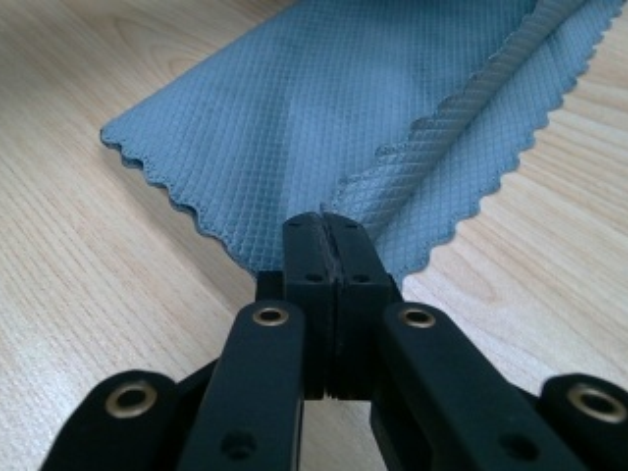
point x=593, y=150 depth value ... 15.8 centimetres.
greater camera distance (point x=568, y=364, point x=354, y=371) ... Point x=568, y=364.
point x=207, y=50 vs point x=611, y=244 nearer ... Point x=611, y=244.
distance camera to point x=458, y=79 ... 17.6 centimetres.
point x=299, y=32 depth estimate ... 18.6 centimetres.
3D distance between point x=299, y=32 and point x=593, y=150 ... 12.4 centimetres.
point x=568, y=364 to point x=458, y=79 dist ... 11.5 centimetres.
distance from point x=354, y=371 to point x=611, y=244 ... 10.3 centimetres.
